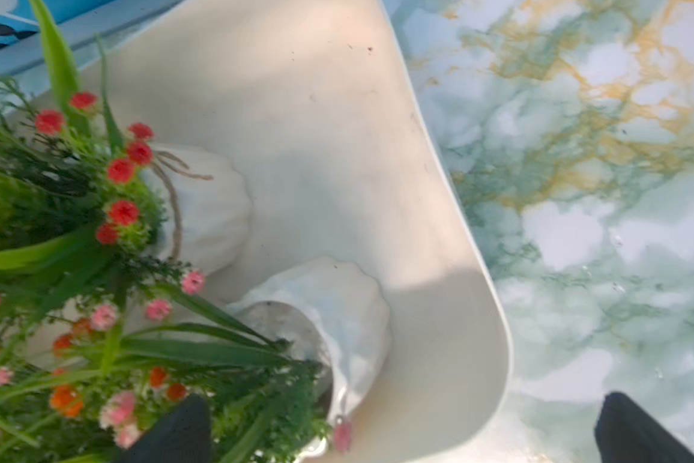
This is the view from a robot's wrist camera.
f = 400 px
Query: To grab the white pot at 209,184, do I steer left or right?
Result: The answer is left.
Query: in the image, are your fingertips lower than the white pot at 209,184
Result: Yes.
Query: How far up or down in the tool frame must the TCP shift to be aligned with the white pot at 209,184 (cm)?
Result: You'd move 2.3 cm down.
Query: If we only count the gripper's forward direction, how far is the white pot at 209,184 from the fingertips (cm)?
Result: Approx. 16.3 cm.
